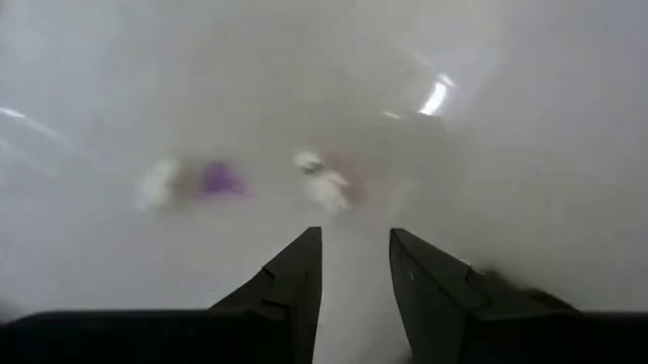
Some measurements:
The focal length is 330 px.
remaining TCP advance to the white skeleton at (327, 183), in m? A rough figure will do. Approx. 0.06 metres.
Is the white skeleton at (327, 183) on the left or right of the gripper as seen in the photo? Left.
